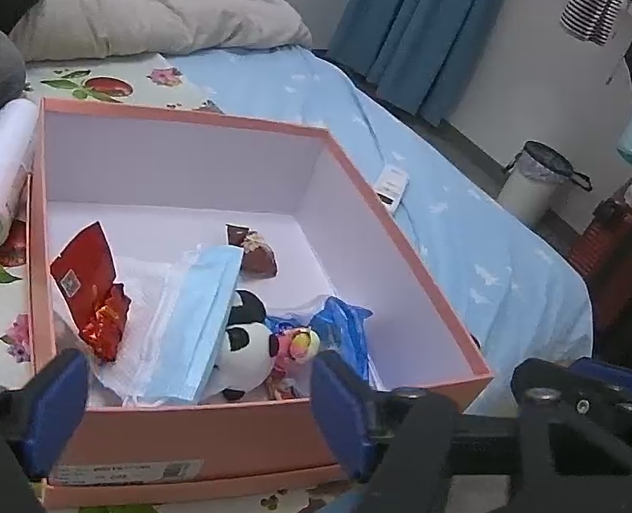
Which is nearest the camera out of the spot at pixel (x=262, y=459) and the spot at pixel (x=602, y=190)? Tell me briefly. The spot at pixel (x=262, y=459), I think.
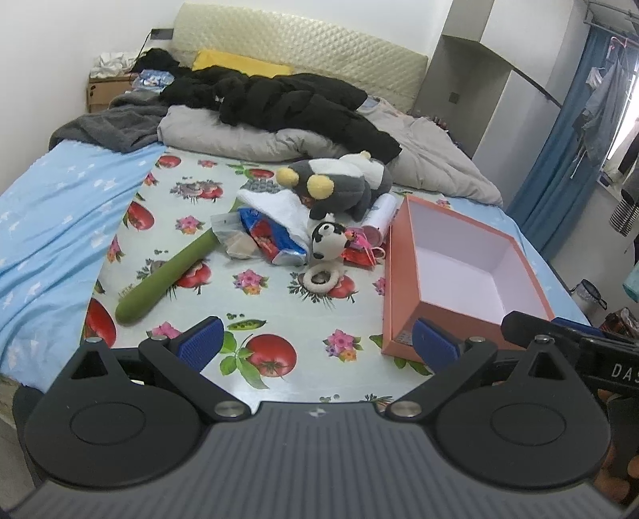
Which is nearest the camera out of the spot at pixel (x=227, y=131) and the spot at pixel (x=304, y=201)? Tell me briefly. The spot at pixel (x=304, y=201), I think.
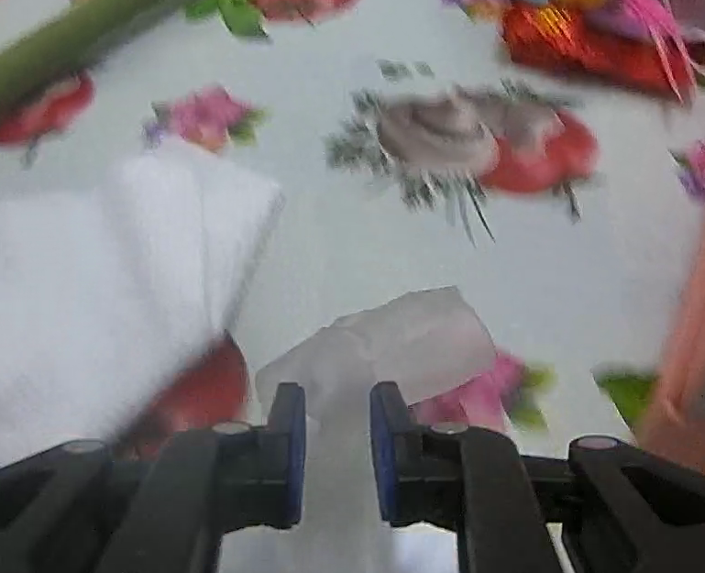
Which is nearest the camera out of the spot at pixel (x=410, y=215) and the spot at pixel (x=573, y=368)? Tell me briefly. The spot at pixel (x=573, y=368), I think.
